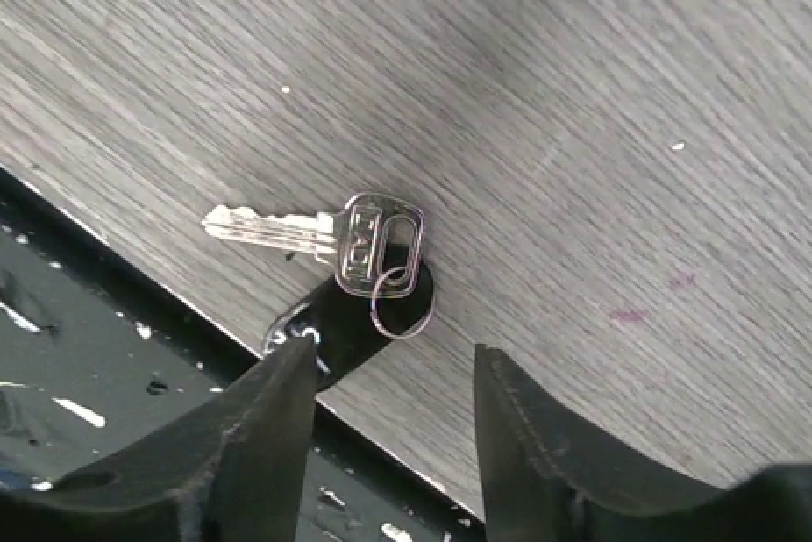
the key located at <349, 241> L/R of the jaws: left
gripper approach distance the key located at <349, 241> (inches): 1.2
